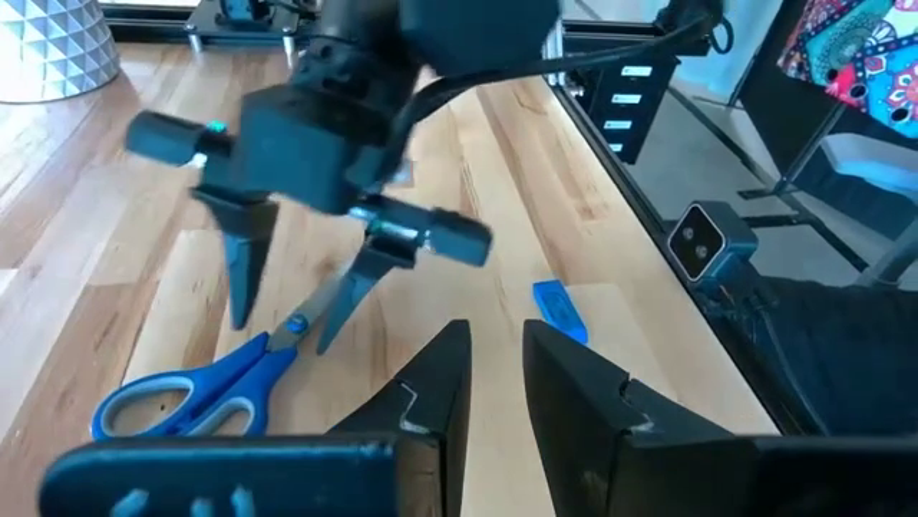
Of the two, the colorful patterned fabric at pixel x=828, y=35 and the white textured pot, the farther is the colorful patterned fabric.
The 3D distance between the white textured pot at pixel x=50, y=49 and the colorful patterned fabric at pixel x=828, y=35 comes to 235.9 centimeters.
